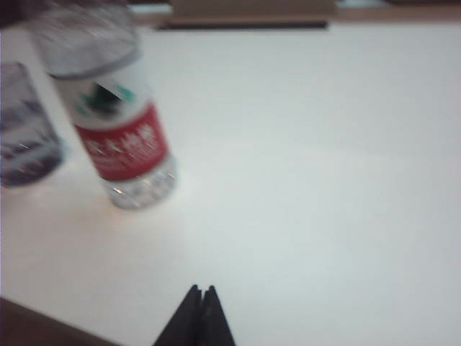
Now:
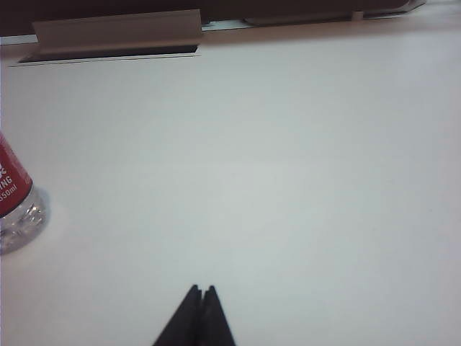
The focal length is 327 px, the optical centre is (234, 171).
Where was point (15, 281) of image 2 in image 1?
[145, 240]
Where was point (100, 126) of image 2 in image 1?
[227, 99]
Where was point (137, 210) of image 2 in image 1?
[263, 192]
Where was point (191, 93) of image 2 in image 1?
[323, 73]
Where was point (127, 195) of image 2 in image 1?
[252, 175]
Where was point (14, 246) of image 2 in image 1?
[146, 205]
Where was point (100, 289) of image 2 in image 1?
[223, 268]
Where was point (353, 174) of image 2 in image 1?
out of view
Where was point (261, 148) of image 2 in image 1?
[409, 146]
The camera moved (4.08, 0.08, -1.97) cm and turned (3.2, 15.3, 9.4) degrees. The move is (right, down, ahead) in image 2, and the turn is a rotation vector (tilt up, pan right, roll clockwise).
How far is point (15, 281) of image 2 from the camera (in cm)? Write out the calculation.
In image 1: (145, 240)
Lens distortion: small
With the camera's turn undone = (145, 240) rotated by (-3.2, -15.3, -9.4) degrees = (56, 292)
Parallax in x = 56 - 15 = 41 px
Pixels from centre = 56 - 234 = -178 px
Depth = (focal length * move right - pixels from centre * move ahead) / parallax = (327 * 4.08 - (-178) * (-1.97)) / 41 = (1334.16 - 350.66) / 41 = 983.5 / 41 = 24.0 cm
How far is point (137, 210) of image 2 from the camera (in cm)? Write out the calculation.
In image 1: (263, 192)
Lens distortion: small
With the camera's turn undone = (263, 192) rotated by (-3.2, -15.3, -9.4) degrees = (180, 213)
Parallax in x = 180 - 137 = 43 px
Pixels from centre = 180 - 234 = -54 px
Depth = (focal length * move right - pixels from centre * move ahead) / parallax = (327 * 4.08 - (-54) * (-1.97)) / 43 = (1334.16 - 106.38) / 43 = 1227.78 / 43 = 28.6 cm
